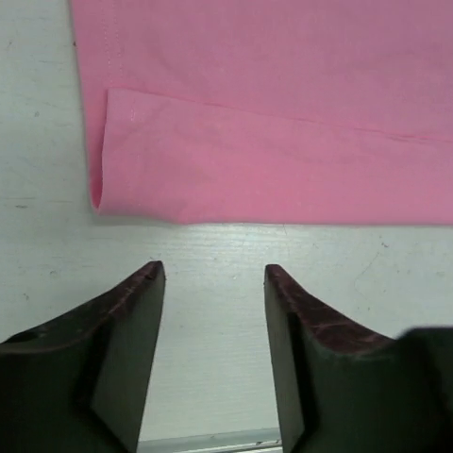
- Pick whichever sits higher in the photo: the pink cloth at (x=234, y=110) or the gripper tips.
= the pink cloth at (x=234, y=110)
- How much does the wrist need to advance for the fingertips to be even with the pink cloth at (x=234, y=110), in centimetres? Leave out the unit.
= 11.5
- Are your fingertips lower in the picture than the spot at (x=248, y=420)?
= no
